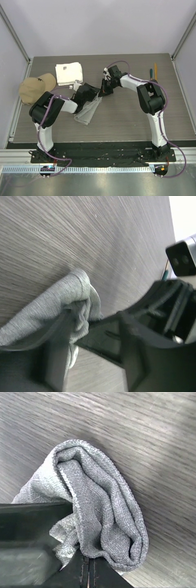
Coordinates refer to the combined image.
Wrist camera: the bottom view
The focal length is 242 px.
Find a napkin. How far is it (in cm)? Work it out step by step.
Position in the image: (103, 517)
Endpoints: (45, 459), (128, 571)
Size in the image = √((128 − 45)² + (571 − 459)²) = 139 px
True size ≈ 7.4 cm
Depth = focal length × true size ÷ size in the image = 242 × 7.4 ÷ 139 = 12.9 cm
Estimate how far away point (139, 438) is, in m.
0.106
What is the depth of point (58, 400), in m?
0.126
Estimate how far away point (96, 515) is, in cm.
13.2
